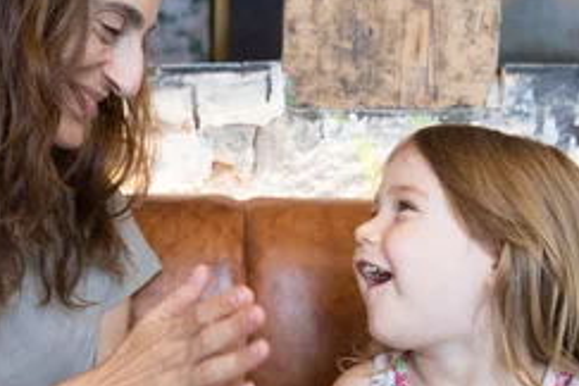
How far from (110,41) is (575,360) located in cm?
78

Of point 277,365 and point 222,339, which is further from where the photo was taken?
point 277,365

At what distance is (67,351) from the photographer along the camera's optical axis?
125 cm

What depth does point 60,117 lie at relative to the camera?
3.65 feet

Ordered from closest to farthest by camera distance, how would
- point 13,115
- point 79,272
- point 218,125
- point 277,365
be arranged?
point 13,115 → point 79,272 → point 277,365 → point 218,125

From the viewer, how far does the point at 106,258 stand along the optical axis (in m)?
1.31

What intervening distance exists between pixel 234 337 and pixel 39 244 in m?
0.48

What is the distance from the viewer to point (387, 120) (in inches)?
75.2

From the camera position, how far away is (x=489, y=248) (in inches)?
49.5

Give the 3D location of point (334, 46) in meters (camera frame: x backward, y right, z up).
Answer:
(-1.89, 0.09, 0.31)

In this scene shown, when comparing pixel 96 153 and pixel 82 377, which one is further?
pixel 96 153

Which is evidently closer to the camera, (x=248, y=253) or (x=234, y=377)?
(x=234, y=377)

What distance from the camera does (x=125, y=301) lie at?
1.35m

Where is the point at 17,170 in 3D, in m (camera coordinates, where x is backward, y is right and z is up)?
(-1.09, -0.34, 0.03)

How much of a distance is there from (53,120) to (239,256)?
0.55 metres

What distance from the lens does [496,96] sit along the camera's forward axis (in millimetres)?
1926

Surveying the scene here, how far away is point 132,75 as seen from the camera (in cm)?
117

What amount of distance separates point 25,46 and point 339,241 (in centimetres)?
72

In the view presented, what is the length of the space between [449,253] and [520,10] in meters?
7.65

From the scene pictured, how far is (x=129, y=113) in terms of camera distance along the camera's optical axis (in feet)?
4.46

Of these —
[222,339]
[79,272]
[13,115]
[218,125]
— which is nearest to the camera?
[222,339]

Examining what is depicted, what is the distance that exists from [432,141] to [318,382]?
486 mm

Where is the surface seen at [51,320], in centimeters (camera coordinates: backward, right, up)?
(-123, -34, -18)
